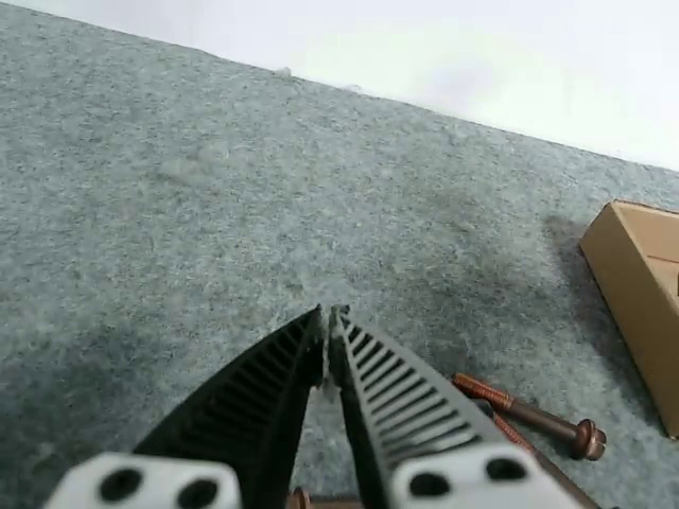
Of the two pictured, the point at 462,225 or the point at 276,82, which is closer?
the point at 462,225

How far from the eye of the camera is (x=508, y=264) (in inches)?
12.47

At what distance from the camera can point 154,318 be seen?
0.224 meters

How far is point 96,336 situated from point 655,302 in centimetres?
29.3

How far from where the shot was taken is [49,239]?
0.243m

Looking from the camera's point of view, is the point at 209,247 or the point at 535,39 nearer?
the point at 209,247

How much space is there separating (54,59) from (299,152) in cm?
20.0

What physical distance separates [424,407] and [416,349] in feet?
0.524

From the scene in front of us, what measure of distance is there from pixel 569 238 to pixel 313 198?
19.4cm

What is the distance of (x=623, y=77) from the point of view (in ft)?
1.391

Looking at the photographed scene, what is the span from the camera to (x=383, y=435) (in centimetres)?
8.6

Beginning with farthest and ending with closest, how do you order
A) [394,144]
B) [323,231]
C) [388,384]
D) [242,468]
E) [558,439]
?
1. [394,144]
2. [323,231]
3. [558,439]
4. [388,384]
5. [242,468]

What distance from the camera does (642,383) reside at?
27.1 cm

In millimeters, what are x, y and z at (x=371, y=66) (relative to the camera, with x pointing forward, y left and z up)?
(426, -29, 167)

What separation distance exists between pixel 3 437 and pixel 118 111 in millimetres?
231

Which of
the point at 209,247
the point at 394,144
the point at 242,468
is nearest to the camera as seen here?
the point at 242,468

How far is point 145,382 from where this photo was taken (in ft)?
0.664

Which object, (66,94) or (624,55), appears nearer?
(66,94)

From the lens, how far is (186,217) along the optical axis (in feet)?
0.906

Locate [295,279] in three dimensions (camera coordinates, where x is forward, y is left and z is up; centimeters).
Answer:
(26.2, 2.4, -1.4)

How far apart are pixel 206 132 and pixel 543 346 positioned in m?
0.262

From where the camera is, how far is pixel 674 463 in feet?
0.780

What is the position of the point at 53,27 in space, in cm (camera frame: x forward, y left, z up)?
(39.6, 23.7, 18.9)
